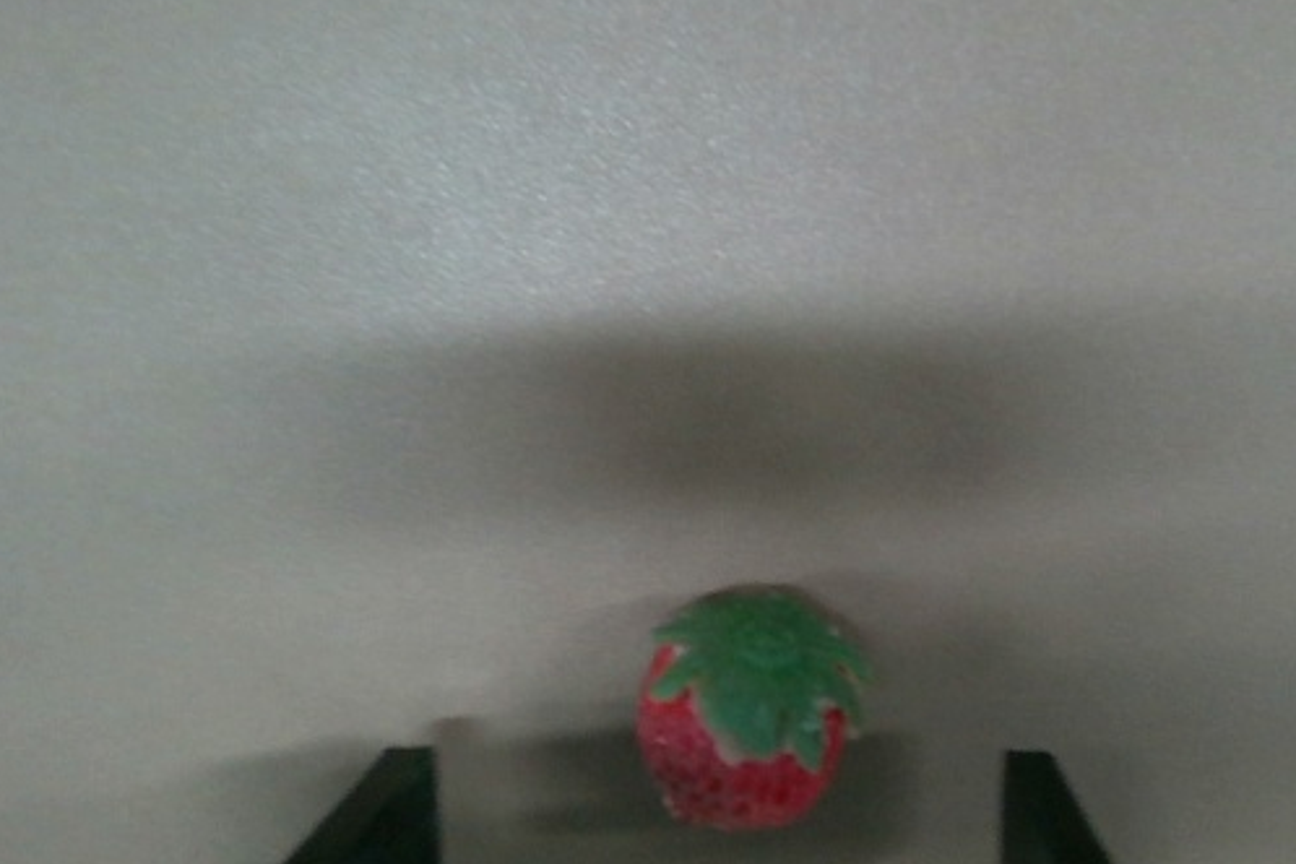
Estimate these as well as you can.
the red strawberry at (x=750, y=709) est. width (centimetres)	3.3
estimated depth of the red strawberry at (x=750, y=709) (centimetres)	14.0
